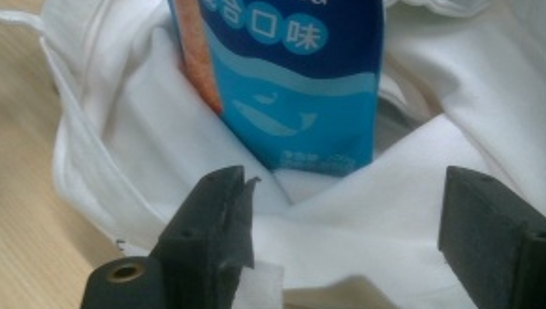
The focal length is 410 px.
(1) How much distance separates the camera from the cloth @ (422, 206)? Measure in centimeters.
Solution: 17 cm
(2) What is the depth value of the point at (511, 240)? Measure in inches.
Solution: 3 in
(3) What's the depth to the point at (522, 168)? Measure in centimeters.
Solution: 18 cm
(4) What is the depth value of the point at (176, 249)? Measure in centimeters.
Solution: 7 cm
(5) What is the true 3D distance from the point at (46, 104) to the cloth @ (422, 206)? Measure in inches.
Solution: 9 in
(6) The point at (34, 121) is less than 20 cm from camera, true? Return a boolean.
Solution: False
